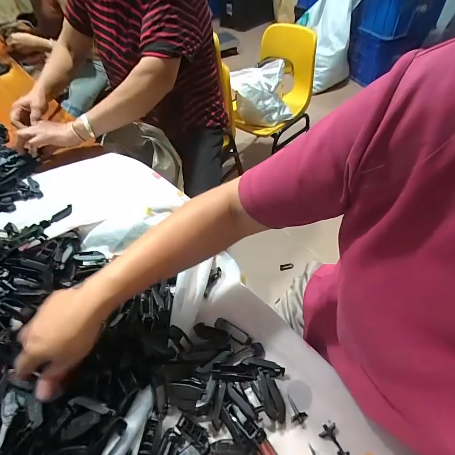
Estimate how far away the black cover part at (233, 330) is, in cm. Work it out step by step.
Edge pixels: (215, 320), (250, 343)
True size ≈ 5.9 cm
Size in the image = √((250 - 215)² + (343 - 320)²) = 42 px
Focal length ≈ 270 px
Depth = focal length · true size / size in the image = 270 · 5.9 / 42 = 37.9 cm
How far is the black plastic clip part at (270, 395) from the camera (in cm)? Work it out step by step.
Edge pixels: (263, 372), (279, 423)
True size ≈ 6.5 cm
Size in the image = √((279 - 263)² + (423 - 372)²) = 53 px
Depth = focal length · true size / size in the image = 270 · 6.5 / 53 = 33.1 cm
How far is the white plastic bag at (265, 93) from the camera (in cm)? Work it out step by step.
Edge pixels: (255, 67), (272, 127)
True size ≈ 26.6 cm
Size in the image = √((272 - 255)² + (127 - 67)²) = 62 px
Depth = focal length · true size / size in the image = 270 · 26.6 / 62 = 115.8 cm
